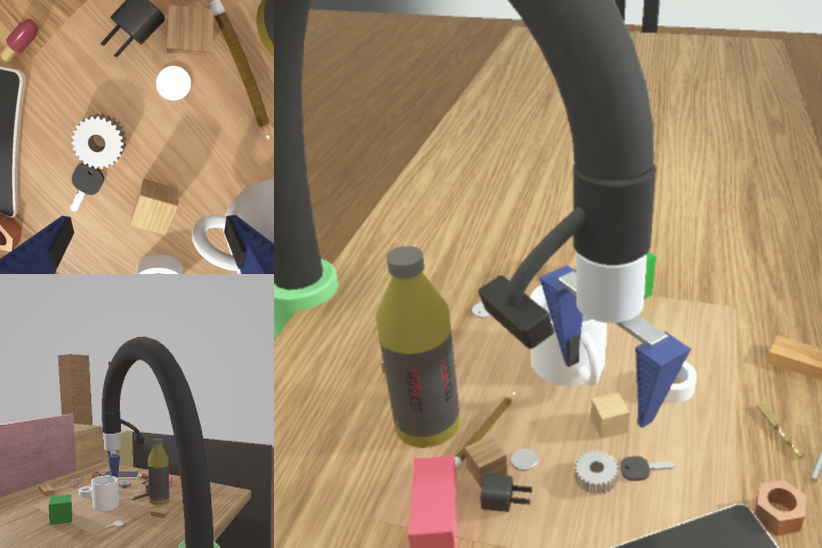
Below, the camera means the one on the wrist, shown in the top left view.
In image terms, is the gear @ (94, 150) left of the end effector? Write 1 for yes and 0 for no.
1
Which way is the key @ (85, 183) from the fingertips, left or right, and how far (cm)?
Left by 5.3 centimeters.
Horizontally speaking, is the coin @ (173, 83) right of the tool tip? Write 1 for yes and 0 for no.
1
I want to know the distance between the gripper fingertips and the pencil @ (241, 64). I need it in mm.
125 millimeters.
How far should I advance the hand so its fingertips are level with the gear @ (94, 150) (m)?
0.043 meters.
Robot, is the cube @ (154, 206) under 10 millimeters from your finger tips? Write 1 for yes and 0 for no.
0
